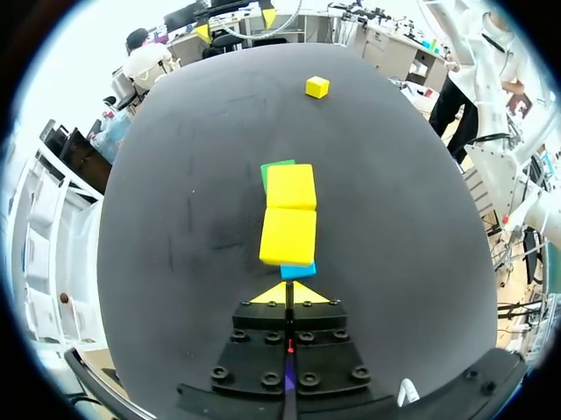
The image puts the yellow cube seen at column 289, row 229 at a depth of 4 inches.
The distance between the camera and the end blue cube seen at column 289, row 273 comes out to 6 inches.
